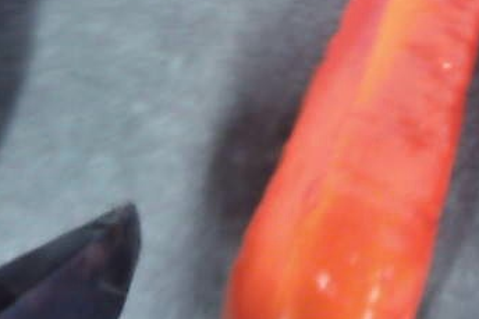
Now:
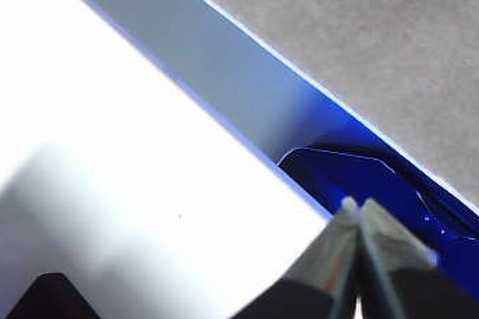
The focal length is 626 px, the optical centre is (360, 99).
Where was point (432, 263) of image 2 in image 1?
on the gripper
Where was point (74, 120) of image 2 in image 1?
out of view
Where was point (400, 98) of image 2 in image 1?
out of view
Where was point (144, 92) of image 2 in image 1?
out of view
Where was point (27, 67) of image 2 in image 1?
out of view
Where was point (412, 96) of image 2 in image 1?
out of view
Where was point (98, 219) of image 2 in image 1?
out of view
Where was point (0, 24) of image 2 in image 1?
out of view
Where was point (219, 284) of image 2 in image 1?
out of view
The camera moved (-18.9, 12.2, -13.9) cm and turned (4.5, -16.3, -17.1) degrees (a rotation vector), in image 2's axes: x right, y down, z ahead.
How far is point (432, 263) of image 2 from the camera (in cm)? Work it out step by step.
In image 1: it moves with the camera, so can't triangulate
Estimated depth ≈ 10.3 cm
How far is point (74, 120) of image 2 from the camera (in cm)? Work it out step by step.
In image 1: out of view, so can't triangulate
Estimated depth ≈ 39.8 cm
